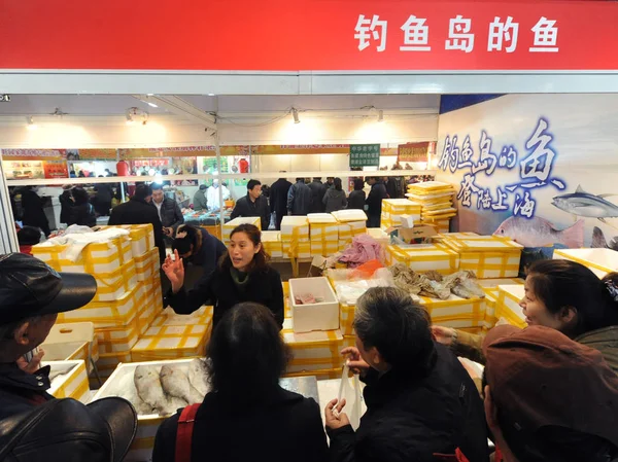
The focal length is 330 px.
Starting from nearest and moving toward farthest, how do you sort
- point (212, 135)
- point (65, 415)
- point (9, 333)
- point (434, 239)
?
1. point (65, 415)
2. point (9, 333)
3. point (434, 239)
4. point (212, 135)

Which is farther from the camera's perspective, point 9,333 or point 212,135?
point 212,135

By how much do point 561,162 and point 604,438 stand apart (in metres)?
3.31

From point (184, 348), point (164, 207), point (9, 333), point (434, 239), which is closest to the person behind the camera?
point (9, 333)

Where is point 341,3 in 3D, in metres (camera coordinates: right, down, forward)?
(0.12, -0.81, 1.17)

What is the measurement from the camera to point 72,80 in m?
1.14

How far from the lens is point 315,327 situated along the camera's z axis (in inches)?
105

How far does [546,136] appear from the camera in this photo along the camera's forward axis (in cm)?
345

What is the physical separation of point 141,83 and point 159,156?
6339mm

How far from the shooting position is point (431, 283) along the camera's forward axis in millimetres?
2867

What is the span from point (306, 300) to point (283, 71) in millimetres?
2156

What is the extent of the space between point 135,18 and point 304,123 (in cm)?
549

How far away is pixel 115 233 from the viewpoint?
8.71 feet

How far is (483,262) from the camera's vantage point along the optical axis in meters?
3.30

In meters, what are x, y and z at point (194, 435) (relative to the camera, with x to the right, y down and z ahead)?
(-0.32, 0.57, 0.92)

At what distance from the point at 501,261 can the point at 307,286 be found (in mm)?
1987

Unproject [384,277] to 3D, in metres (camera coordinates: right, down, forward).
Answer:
(0.71, 0.44, 3.10)

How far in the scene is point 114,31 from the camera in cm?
113

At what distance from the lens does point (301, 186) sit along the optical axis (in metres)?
6.79

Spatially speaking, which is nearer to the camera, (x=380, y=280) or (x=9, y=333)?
(x=9, y=333)

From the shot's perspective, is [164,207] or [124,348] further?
[164,207]

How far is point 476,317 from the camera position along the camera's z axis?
107 inches

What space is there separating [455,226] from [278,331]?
5.11m
